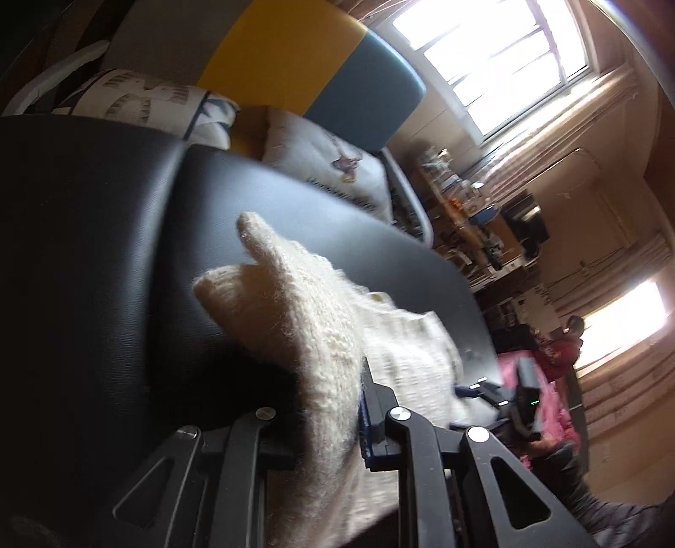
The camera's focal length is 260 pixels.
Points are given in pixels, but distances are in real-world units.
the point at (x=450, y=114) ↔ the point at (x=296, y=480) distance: 168.4 centimetres
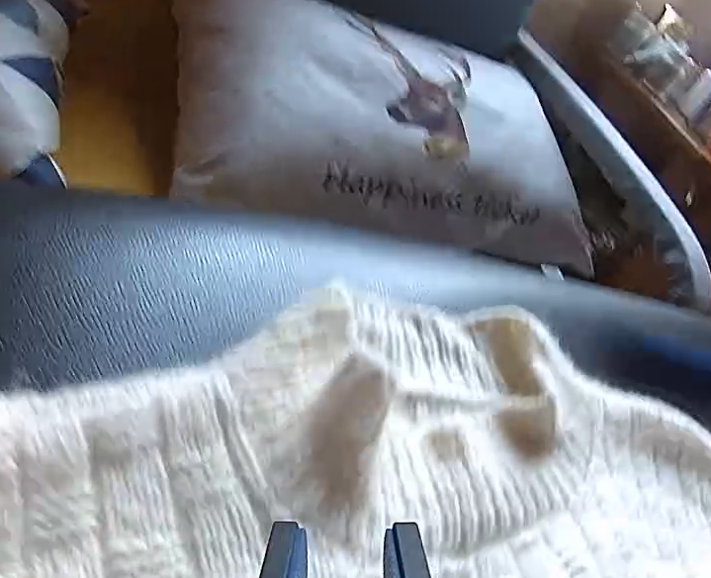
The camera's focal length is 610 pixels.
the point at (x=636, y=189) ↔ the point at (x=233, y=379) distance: 64.0 centimetres
